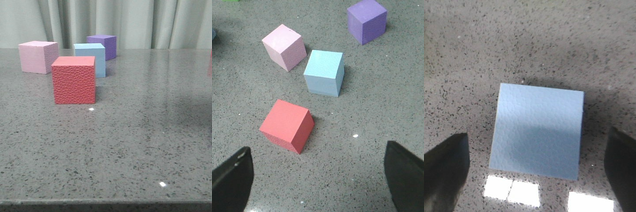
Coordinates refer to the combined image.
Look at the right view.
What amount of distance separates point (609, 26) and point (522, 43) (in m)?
0.09

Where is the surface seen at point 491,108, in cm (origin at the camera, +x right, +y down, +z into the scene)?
(-3.8, 0.2, 21.8)

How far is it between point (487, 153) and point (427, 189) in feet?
0.46

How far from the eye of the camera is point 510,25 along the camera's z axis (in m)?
0.23

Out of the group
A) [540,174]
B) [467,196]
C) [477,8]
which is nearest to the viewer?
[540,174]

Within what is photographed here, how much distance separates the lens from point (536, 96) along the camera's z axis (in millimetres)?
153

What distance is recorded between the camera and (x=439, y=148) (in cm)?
8.8

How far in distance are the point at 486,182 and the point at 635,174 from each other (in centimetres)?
15.9

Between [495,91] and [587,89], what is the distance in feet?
0.30

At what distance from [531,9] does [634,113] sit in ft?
0.49

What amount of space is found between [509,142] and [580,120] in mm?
51

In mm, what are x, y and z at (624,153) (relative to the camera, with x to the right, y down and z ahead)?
(38, 19, 88)

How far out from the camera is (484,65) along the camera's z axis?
0.23 metres

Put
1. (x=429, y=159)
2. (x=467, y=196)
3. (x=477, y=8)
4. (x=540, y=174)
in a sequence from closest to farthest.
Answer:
(x=429, y=159), (x=540, y=174), (x=467, y=196), (x=477, y=8)

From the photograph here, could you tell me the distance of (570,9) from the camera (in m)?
0.23

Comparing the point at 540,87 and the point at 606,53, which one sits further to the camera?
the point at 606,53

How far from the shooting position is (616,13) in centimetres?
22.0

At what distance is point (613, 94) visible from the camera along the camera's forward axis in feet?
0.69

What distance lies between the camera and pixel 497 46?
0.23m

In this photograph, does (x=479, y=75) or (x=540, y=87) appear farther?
(x=479, y=75)

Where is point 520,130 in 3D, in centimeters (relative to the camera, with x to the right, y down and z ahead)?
(-0.7, 1.7, 15.1)

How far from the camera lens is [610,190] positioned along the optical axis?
0.20m
